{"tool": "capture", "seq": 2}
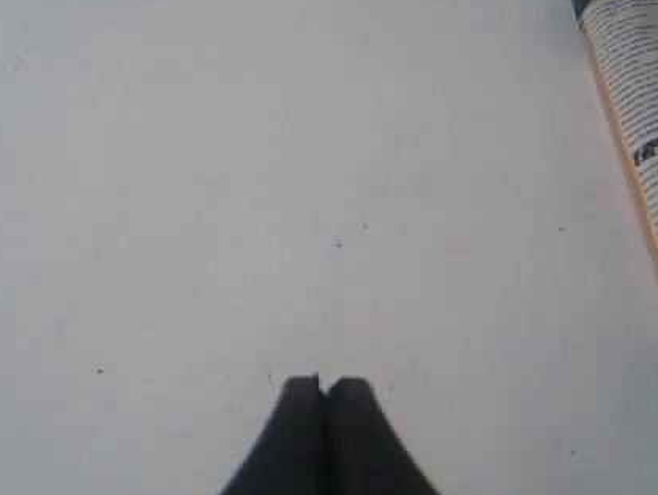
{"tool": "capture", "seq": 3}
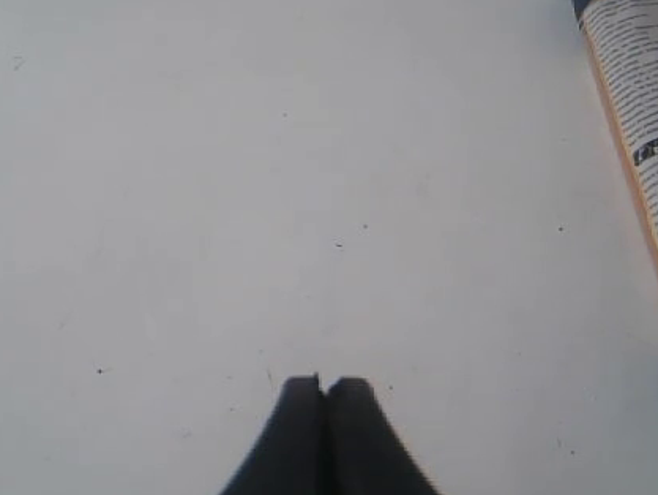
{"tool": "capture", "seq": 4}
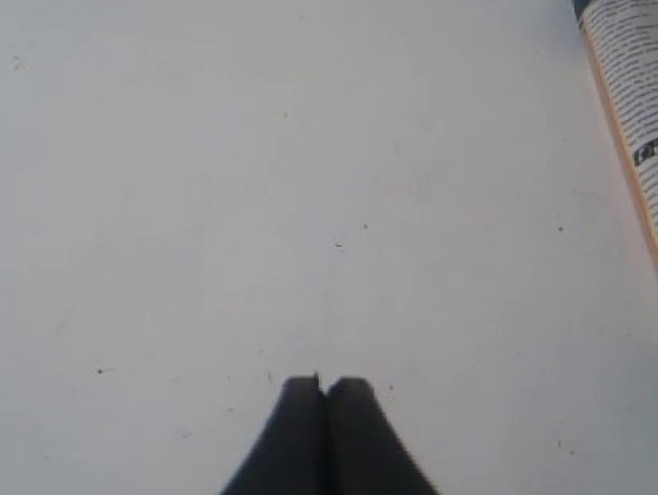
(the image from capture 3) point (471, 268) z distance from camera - 0.322 m
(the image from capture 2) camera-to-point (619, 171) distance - 0.357 m
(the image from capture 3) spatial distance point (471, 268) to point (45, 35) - 0.321 m
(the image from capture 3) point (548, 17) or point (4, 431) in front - point (4, 431)
